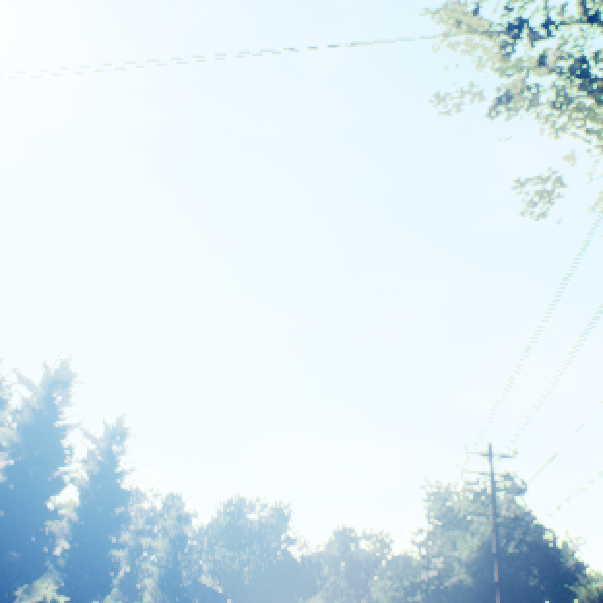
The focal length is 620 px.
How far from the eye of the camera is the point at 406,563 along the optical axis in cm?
7149

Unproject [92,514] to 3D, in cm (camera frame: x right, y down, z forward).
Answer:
(-888, 890, 2473)

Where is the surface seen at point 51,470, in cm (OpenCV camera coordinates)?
(-889, 594, 2055)

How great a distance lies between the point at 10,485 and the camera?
19.5 m

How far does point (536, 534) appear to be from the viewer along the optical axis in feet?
246

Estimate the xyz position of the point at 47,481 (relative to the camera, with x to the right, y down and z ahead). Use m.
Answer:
(-8.84, 6.22, 20.12)

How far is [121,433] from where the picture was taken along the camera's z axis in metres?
27.5

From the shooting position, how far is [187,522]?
69111mm

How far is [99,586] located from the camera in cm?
2422

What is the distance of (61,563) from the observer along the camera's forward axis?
24.9m

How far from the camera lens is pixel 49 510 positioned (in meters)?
19.1

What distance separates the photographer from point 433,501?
80858 mm
